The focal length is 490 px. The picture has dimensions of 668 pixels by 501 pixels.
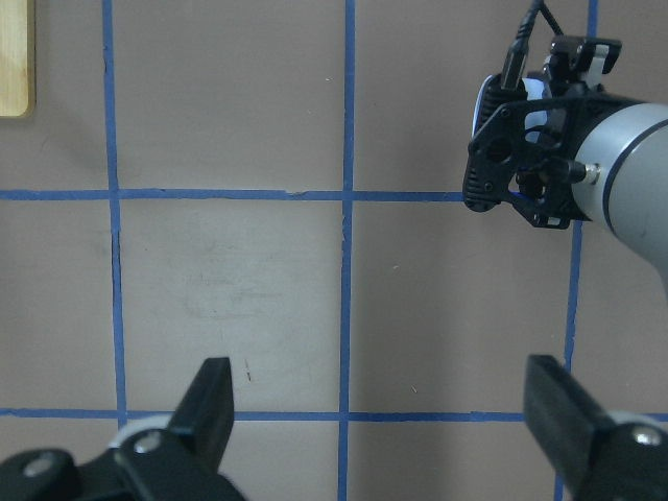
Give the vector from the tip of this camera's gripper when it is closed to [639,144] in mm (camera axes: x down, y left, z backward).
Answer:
(-92, -139, -88)

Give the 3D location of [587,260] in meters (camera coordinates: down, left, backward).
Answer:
(0.012, -0.254, -0.507)

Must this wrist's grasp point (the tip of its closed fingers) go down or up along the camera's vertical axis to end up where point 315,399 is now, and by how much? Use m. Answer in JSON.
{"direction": "down", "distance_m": 0.122}

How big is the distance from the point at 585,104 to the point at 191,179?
36.0 centimetres

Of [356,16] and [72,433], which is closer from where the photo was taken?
[356,16]

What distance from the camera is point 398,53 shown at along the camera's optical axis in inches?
18.97

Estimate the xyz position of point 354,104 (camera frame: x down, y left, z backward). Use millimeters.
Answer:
(-144, -12, -487)

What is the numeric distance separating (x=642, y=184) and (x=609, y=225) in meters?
0.033

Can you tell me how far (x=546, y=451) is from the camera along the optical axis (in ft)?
0.424

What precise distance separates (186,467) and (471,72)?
18.74 inches

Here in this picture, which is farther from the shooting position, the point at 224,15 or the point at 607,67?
the point at 224,15

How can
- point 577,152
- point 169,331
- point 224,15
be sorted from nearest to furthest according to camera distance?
point 577,152 → point 224,15 → point 169,331

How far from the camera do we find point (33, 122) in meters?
0.488

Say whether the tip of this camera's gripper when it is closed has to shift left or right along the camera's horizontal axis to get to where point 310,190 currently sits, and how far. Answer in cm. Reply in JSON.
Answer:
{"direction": "left", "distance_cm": 4.4}

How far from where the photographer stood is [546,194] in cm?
30.1

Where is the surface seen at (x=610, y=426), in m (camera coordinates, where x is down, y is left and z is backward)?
(0.039, -0.058, -0.106)

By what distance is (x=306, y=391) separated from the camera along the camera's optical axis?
1.711ft

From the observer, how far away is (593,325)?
515 millimetres

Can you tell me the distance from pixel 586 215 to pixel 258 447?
1.340ft

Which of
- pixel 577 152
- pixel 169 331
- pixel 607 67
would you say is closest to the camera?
pixel 577 152

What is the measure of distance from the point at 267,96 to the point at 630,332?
45.1cm

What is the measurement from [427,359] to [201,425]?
0.428 meters

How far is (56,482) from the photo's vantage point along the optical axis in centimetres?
9.0

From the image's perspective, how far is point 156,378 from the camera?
1.703ft

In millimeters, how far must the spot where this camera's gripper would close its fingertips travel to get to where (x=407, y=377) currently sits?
379

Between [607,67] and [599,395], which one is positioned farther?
[599,395]

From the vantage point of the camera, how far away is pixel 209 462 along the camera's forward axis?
0.117m
